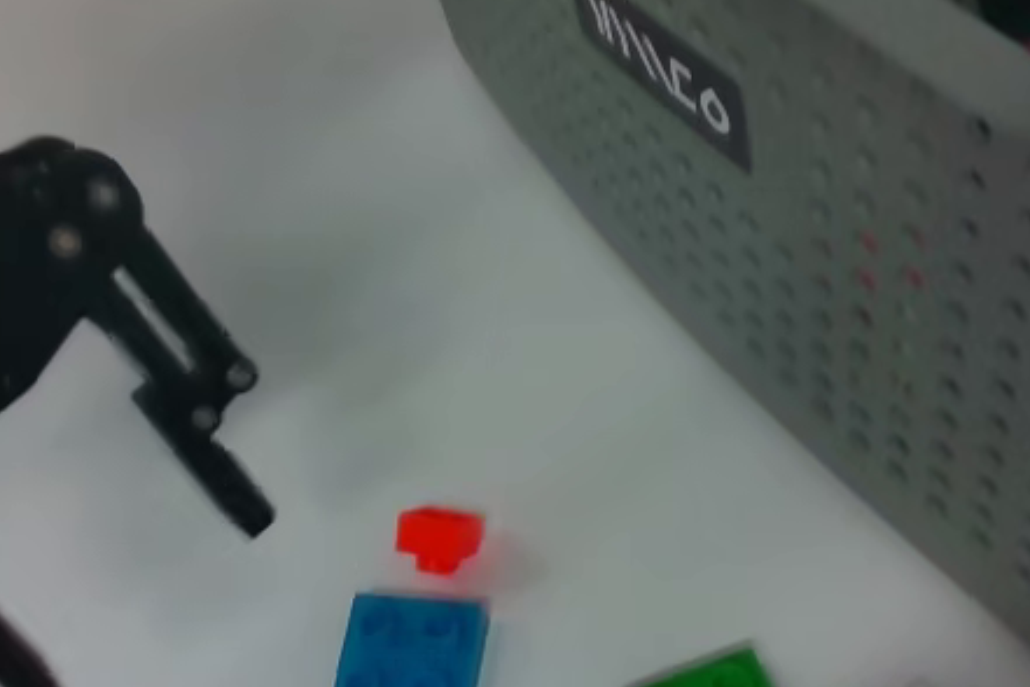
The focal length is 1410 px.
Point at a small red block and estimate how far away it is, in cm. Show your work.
Position in the image: (433, 533)
Opposite edges: (398, 540), (482, 540)
Size in pixels = 482 - 398 = 84 px
Physical size ≈ 2.0 cm
Distance = focal length * physical size / size in pixels = 1410 * 2.0 / 84 = 33.6 cm
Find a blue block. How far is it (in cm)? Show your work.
Position in the image: (412, 650)
Opposite edges: (339, 659), (477, 673)
Size in pixels = sqrt((477 - 339)^2 + (673 - 659)^2) = 139 px
Physical size ≈ 3.2 cm
Distance = focal length * physical size / size in pixels = 1410 * 3.2 / 139 = 32.5 cm
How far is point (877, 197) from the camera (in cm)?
21.8
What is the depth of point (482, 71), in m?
0.383
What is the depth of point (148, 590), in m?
0.360
